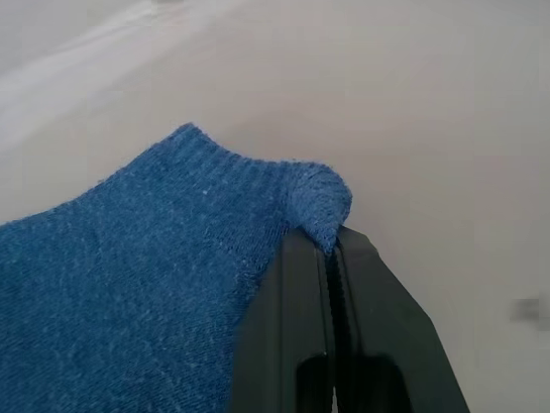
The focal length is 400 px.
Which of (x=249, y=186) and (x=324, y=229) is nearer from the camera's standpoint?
(x=324, y=229)

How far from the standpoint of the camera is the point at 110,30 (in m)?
0.20

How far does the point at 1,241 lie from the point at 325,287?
94 millimetres

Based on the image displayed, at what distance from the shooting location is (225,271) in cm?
9.7

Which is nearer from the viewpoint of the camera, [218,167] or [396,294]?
[396,294]

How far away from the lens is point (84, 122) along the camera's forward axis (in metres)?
0.15

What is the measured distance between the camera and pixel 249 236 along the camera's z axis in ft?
0.33

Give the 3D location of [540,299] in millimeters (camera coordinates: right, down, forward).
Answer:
(61, 22, 90)

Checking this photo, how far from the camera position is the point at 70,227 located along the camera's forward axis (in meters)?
0.11

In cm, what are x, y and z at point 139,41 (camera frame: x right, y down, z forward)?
(-6.5, -8.0, 19.2)

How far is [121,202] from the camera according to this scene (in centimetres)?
11.3

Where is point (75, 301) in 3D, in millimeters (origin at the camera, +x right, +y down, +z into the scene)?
(-50, 24, 99)

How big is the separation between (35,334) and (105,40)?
15.4 cm

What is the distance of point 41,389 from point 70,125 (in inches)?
3.96

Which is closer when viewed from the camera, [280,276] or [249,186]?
[280,276]

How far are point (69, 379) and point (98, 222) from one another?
4.1 cm

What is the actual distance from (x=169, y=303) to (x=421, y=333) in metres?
0.06

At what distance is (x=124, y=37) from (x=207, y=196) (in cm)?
13.2

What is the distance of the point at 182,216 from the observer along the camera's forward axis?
0.11 metres

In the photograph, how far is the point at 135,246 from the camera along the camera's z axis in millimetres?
104

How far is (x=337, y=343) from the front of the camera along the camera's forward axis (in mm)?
69
